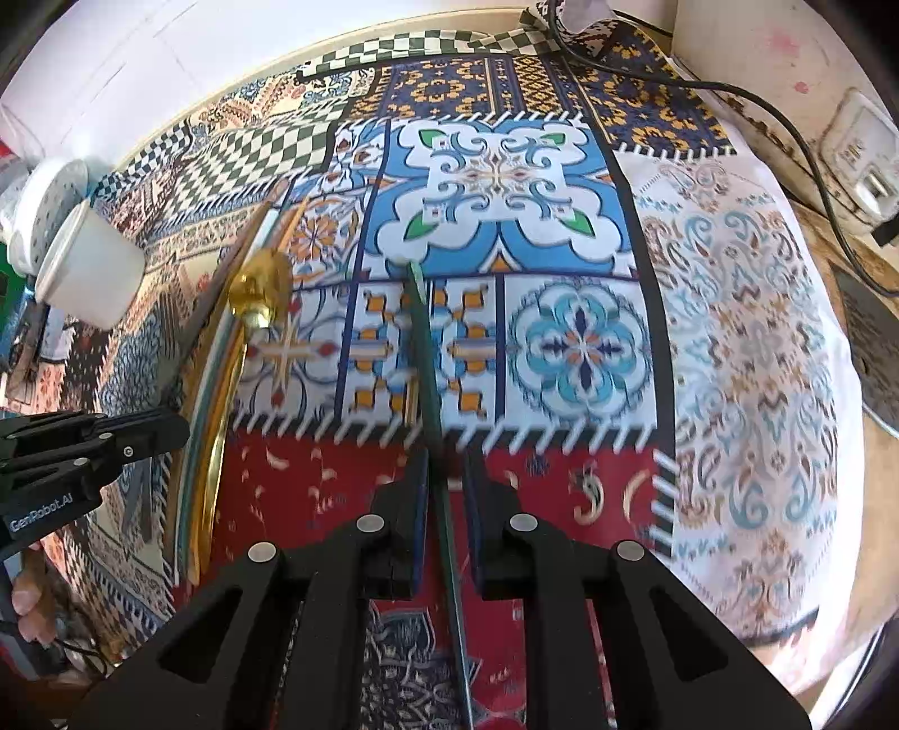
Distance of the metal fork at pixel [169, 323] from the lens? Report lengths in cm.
Around 18.1 cm.
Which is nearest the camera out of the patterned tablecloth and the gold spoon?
The patterned tablecloth.
